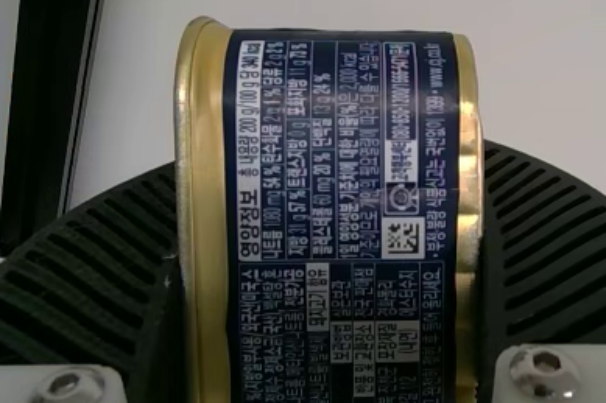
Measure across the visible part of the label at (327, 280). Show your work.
True span ≈ 3.6 cm
Opposite edges: (229, 280), (454, 280)
Span in the image = 454 - 229 = 225 px
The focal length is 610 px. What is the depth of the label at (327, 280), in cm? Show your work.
Depth = focal length × true span / span in the image = 610 × 3.6 / 225 = 9.8 cm
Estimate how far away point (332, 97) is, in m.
0.097
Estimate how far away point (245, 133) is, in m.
0.095
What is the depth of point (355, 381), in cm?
9.9
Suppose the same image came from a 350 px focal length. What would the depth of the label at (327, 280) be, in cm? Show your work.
Depth = focal length × true span / span in the image = 350 × 3.6 / 225 = 5.6 cm
